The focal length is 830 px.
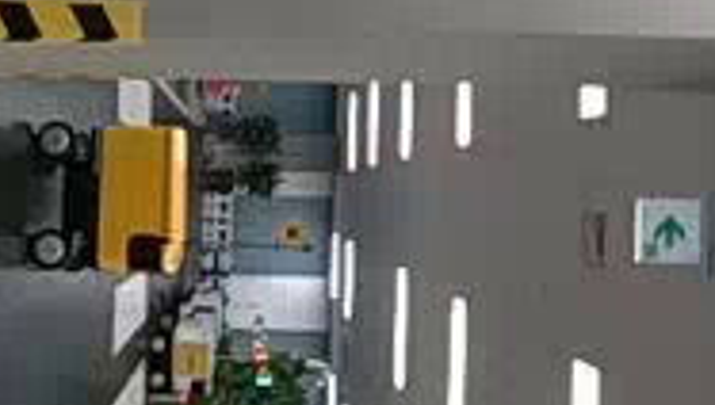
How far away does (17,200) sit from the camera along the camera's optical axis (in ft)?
12.19

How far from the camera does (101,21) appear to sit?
6.358ft

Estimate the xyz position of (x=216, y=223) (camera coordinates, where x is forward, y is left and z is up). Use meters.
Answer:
(10.140, 1.772, -0.259)

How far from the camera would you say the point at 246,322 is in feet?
34.45

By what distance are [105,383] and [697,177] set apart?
14.575 ft

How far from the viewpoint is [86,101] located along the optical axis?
5.19 meters

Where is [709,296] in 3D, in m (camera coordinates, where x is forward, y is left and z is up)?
(3.196, -1.236, -0.334)

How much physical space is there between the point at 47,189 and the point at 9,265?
0.75m

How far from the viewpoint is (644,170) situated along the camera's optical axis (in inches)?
144.59

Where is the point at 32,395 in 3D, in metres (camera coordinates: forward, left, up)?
(4.035, 1.655, -0.989)

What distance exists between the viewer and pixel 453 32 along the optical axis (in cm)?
202.8

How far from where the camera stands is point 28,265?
155.17 inches

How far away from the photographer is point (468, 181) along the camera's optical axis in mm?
6439

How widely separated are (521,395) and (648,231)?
2.36 meters

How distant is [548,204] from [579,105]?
675 mm

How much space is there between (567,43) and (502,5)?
0.23 meters

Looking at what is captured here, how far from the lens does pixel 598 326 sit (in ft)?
13.50
